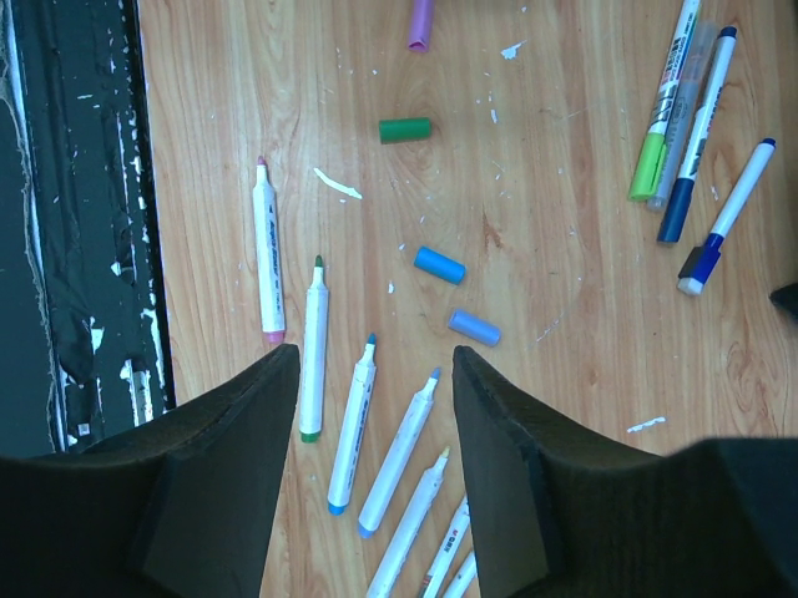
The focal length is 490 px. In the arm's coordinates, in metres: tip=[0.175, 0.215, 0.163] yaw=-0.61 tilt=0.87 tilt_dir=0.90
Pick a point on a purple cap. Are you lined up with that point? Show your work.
Purple cap: pixel (422, 44)
Spot straight below the gripper: (364, 327)
Offset right in the picture ≈ 0.034 m
Offset up in the picture ≈ 0.174 m
Picture right, in the arm's axes = (cos(yaw), sin(yaw)) = (cos(-0.61), sin(-0.61)) = (0.820, -0.573)
Picture up, in the arm's axes = (-sin(yaw), cos(yaw)) = (0.573, 0.820)
Move = offset right * picture right + offset up * picture up = 0.034 * (0.820, -0.573) + 0.174 * (0.573, 0.820) = (0.128, 0.123) m
New position = tip + move = (0.175, 0.215) + (0.128, 0.123) = (0.303, 0.338) m
Distance to move = sqrt(0.128^2 + 0.123^2) = 0.178 m
Lined up (within 0.02 m)? 0.178 >= 0.02, so no
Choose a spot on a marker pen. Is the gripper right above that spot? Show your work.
Marker pen: pixel (355, 414)
Spot straight below the gripper: (364, 327)
Offset right in the picture ≈ -0.006 m
Offset up in the picture ≈ -0.051 m
Picture right, in the arm's axes = (cos(yaw), sin(yaw)) = (cos(-0.61), sin(-0.61)) = (0.820, -0.573)
Picture up, in the arm's axes = (-sin(yaw), cos(yaw)) = (0.573, 0.820)
Move = offset right * picture right + offset up * picture up = -0.006 * (0.820, -0.573) + (-0.051) * (0.573, 0.820) = (-0.034, -0.038) m
New position = tip + move = (0.175, 0.215) + (-0.034, -0.038) = (0.141, 0.177) m
Distance to move = sqrt((-0.034)^2 + (-0.038)^2) = 0.051 m
Lined up (within 0.02 m)? 0.051 >= 0.02, so no
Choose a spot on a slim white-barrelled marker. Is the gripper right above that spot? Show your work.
Slim white-barrelled marker: pixel (412, 426)
Spot straight below the gripper: (364, 327)
Offset right in the picture ≈ 0.028 m
Offset up in the picture ≈ -0.060 m
Picture right, in the arm's axes = (cos(yaw), sin(yaw)) = (cos(-0.61), sin(-0.61)) = (0.820, -0.573)
Picture up, in the arm's axes = (-sin(yaw), cos(yaw)) = (0.573, 0.820)
Move = offset right * picture right + offset up * picture up = 0.028 * (0.820, -0.573) + (-0.060) * (0.573, 0.820) = (-0.011, -0.065) m
New position = tip + move = (0.175, 0.215) + (-0.011, -0.065) = (0.164, 0.150) m
Distance to move = sqrt((-0.011)^2 + (-0.065)^2) = 0.066 m
Lined up (within 0.02 m)? 0.066 >= 0.02, so no
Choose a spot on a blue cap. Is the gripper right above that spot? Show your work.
Blue cap: pixel (442, 267)
Spot straight below the gripper: (364, 327)
Offset right in the picture ≈ 0.046 m
Offset up in the picture ≈ 0.037 m
Picture right, in the arm's axes = (cos(yaw), sin(yaw)) = (cos(-0.61), sin(-0.61)) = (0.820, -0.573)
Picture up, in the arm's axes = (-sin(yaw), cos(yaw)) = (0.573, 0.820)
Move = offset right * picture right + offset up * picture up = 0.046 * (0.820, -0.573) + 0.037 * (0.573, 0.820) = (0.059, 0.004) m
New position = tip + move = (0.175, 0.215) + (0.059, 0.004) = (0.234, 0.219) m
Distance to move = sqrt(0.059^2 + 0.004^2) = 0.059 m
Lined up (within 0.02 m)? 0.059 >= 0.02, so no
